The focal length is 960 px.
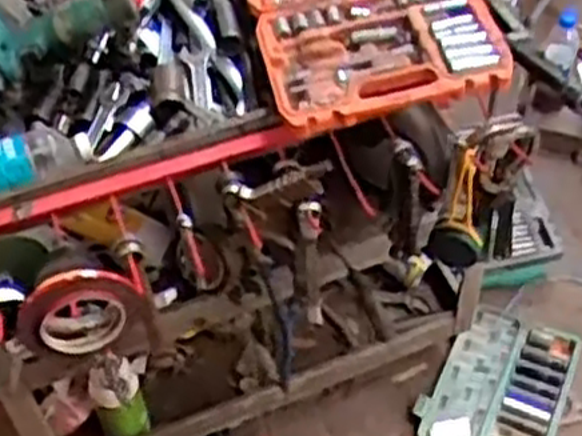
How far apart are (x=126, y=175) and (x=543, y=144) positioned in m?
0.976

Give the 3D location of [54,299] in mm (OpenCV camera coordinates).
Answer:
(-218, 74, 900)

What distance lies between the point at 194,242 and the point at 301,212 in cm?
11.3

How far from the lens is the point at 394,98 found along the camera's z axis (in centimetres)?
94.2

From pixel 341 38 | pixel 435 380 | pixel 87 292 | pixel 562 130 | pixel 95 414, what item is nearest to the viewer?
pixel 87 292

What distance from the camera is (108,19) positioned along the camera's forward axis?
102.7cm

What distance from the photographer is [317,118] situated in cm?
93.6

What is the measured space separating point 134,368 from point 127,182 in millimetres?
462

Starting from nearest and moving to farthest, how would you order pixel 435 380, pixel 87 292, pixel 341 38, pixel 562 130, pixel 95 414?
pixel 87 292 → pixel 341 38 → pixel 95 414 → pixel 435 380 → pixel 562 130

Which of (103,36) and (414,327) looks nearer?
(103,36)

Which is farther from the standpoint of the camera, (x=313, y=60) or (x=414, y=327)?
(x=414, y=327)

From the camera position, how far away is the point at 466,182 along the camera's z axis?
1054 millimetres

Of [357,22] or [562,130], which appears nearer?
[357,22]

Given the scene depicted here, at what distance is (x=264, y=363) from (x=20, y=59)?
567mm

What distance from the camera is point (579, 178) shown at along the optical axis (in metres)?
1.757

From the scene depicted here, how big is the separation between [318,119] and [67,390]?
0.680m

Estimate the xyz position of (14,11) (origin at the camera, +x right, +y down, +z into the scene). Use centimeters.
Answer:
(-31.0, -23.2, 107.8)

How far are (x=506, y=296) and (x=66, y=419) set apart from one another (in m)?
0.760

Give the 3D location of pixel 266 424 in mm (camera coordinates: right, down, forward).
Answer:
(-38, 320, 1507)

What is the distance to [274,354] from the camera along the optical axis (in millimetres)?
1320

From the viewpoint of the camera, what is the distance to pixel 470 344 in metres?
1.637

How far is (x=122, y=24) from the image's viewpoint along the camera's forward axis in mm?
1046

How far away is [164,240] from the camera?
128.0cm
